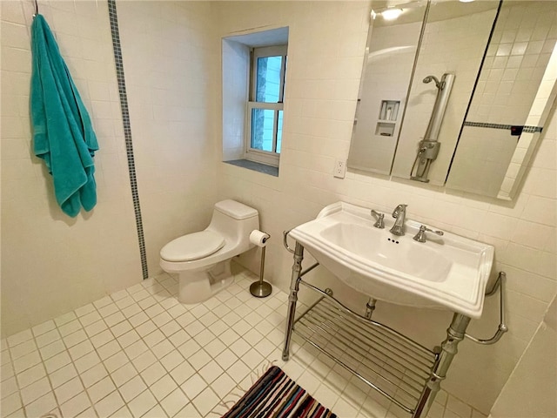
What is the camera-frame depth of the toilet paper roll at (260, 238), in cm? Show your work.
Opposite edges: (250, 234), (267, 242)
Real span parallel to the image plane: about 13.2 cm
Apparent span = sqrt((267 - 250)^2 + (242 - 234)^2) = 19 px
Focal length: about 250 px
Depth = focal length * real span / apparent span = 250 * 13.2 / 19 = 173.7 cm
